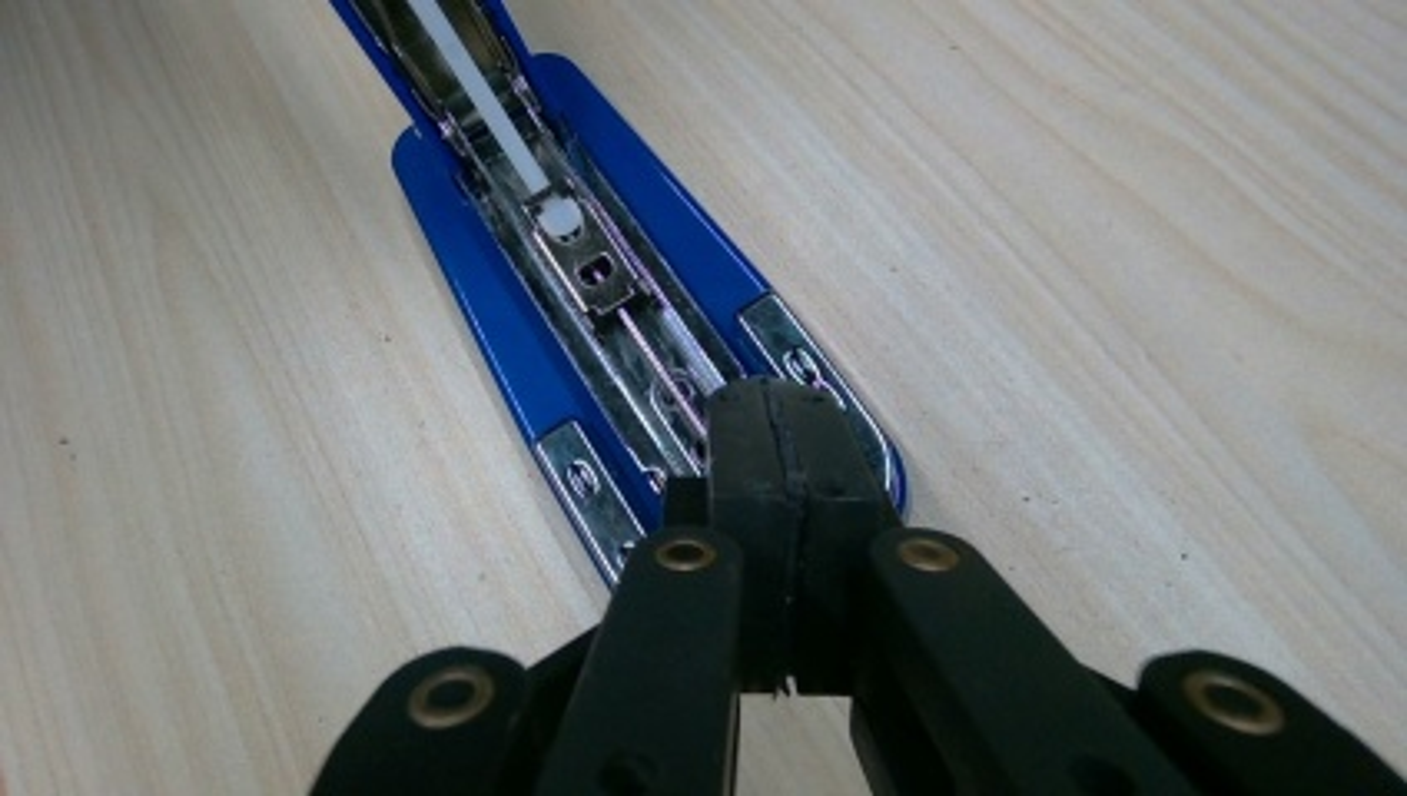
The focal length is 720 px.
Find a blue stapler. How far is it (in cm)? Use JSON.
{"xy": [622, 310], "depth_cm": 13.9}
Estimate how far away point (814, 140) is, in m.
0.16
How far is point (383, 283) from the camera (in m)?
0.16
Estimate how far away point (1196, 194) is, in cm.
15.0
